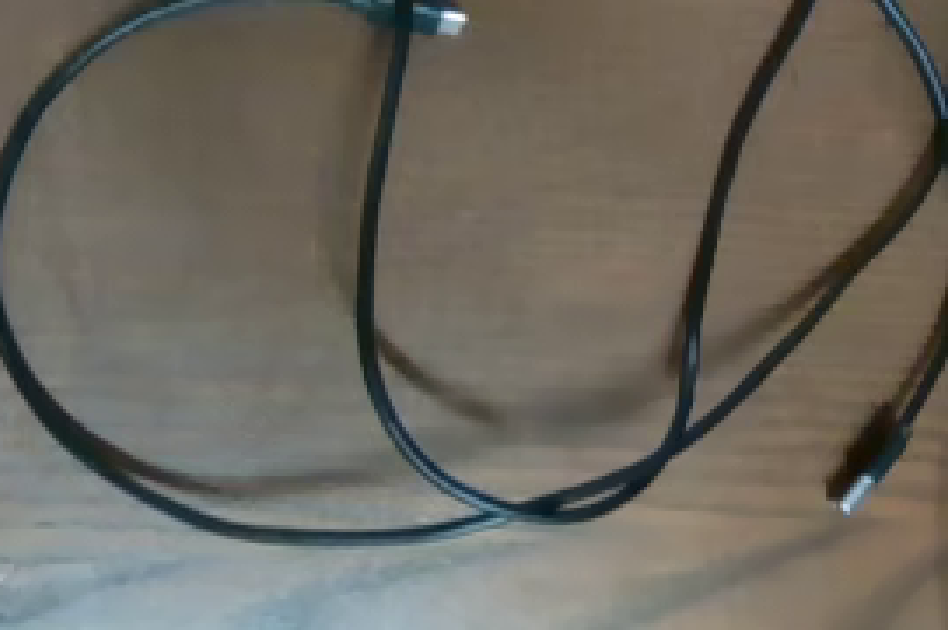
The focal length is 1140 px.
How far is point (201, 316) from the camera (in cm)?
31.9
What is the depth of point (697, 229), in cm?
35.8
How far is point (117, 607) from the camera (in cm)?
31.9
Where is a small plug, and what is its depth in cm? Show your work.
Location: (879, 442)
Endpoints: (837, 501), (897, 423)
Size in pixels = √((897 − 837)² + (501 − 423)²) = 98 px
Physical size ≈ 3.2 cm
Depth = focal length × physical size ÷ size in pixels = 1140 × 3.2 ÷ 98 = 37.2 cm
